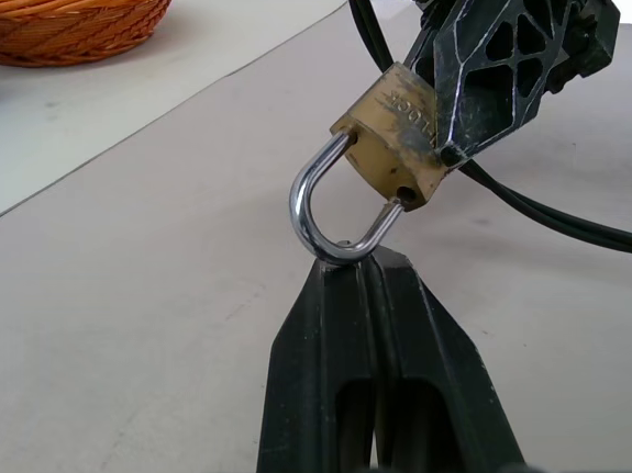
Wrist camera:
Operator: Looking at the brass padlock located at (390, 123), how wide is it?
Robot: About 2 cm, judging by the image.
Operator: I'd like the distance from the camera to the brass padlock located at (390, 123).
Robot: 8 cm or so.
